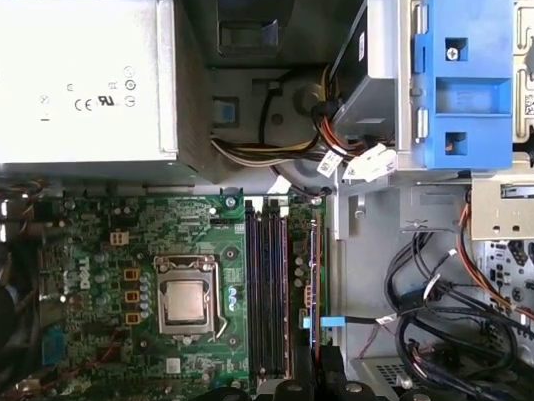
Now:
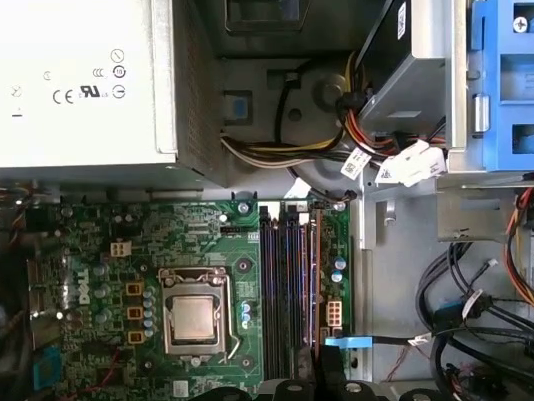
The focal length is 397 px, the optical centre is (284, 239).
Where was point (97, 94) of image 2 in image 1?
[112, 103]
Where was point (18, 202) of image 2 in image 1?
[24, 195]
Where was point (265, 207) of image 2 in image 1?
[250, 201]
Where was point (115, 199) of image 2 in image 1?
[114, 193]
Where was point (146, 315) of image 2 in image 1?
[142, 298]
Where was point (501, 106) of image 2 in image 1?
[436, 117]
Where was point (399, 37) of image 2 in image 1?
[360, 59]
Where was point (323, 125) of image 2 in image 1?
[302, 129]
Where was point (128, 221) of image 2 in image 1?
[126, 213]
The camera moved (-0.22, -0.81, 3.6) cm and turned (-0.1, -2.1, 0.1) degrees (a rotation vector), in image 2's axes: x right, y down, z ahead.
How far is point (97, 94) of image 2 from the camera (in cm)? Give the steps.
In image 1: (112, 103)
Lens distortion: small
Corrected for the turn = (112, 103) rotated by (0.1, 2.1, -0.1) degrees = (129, 105)
Disparity in x = 129 − 97 = 32 px
Pixels from centre = 129 − 284 = -155 px
Depth = (focal length × move right − pixels from centre × move ahead) / disparity = (397 × (-0.22) − (-155) × 3.6) / 32 = (-87.34 − (-558)) / 32 = 470.66 / 32 = 14.7 cm
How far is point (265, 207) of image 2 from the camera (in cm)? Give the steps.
In image 1: (250, 201)
Lens distortion: small
Corrected for the turn = (250, 201) rotated by (0.1, 2.1, -0.1) degrees = (265, 200)
Disparity in y = 200 − 207 = -7 px, too small to triangulate
Depth ≈ 28.1 cm
